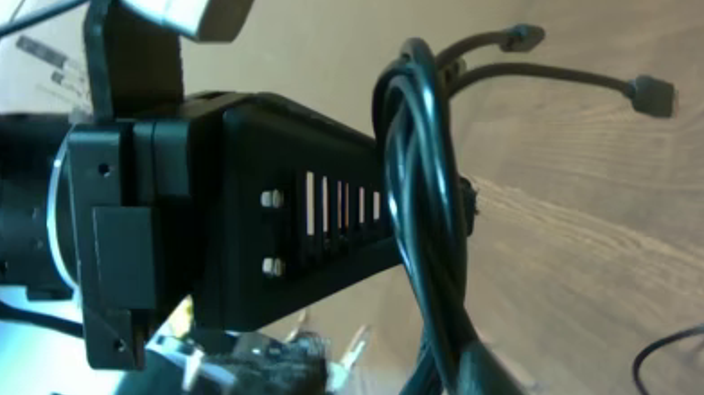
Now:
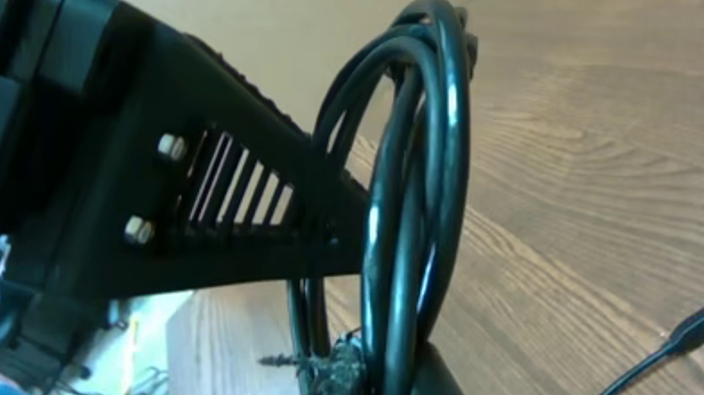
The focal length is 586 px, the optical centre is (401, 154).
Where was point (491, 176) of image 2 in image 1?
[596, 178]
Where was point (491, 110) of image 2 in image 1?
[577, 111]
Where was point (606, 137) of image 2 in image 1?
[701, 103]
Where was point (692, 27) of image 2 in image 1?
out of view
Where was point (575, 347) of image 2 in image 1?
out of view
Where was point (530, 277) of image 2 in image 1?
[667, 270]
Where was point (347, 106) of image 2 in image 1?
moved
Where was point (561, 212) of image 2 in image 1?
[678, 194]
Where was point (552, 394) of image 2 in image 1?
out of view
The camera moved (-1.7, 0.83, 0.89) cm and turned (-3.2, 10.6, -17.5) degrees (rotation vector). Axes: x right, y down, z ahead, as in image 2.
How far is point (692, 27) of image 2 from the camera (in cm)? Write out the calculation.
In image 1: out of view, so can't triangulate
Depth by eye ≈ 56.6 cm
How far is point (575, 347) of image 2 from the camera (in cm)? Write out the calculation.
In image 1: out of view, so can't triangulate
Depth by eye ≈ 40.6 cm
